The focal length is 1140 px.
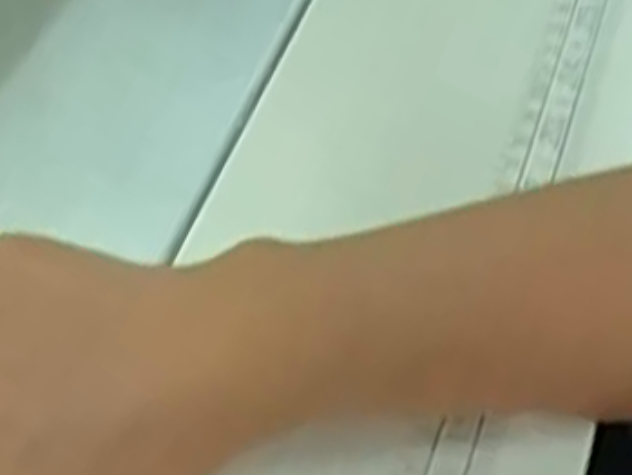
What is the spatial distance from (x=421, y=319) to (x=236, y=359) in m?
0.044

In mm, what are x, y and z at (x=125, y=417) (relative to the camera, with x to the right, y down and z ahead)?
(-40, 38, 246)

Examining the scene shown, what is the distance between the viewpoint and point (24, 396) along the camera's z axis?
24.5 cm

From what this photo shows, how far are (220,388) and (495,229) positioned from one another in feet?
0.261

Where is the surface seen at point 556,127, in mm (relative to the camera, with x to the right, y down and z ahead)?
(74, -33, 345)

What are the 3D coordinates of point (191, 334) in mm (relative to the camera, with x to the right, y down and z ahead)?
(-28, 21, 257)

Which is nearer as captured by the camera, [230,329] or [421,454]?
[230,329]

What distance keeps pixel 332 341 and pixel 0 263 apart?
0.081 meters

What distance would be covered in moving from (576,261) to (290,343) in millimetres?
71

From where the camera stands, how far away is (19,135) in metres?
0.351

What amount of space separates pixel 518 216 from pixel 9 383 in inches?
4.94

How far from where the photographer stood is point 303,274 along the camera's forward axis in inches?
10.69

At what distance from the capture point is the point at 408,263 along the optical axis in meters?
0.274

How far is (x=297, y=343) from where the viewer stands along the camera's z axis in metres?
0.255

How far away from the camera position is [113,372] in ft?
0.819

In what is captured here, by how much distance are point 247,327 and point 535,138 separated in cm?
12.8

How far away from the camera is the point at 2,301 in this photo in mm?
260

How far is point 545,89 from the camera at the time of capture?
0.355 metres

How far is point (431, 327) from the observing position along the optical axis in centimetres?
26.1
